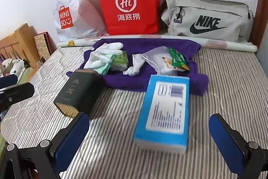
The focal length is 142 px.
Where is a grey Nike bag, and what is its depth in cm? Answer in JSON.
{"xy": [206, 18], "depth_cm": 45.0}
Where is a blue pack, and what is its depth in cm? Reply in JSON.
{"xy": [164, 111], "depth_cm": 24.7}
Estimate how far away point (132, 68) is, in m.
0.396
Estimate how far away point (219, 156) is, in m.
0.218
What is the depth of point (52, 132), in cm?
28.0
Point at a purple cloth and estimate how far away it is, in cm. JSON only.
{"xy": [146, 44], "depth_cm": 50.2}
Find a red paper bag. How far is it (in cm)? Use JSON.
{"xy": [129, 3], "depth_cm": 49.5}
